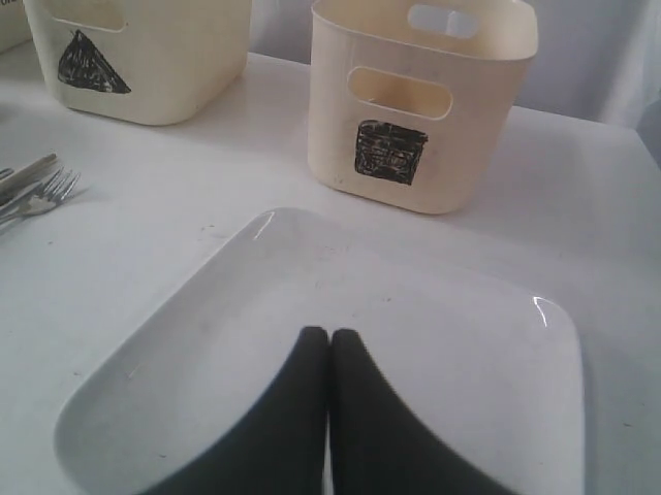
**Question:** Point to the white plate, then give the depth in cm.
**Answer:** (413, 352), 33.6 centimeters

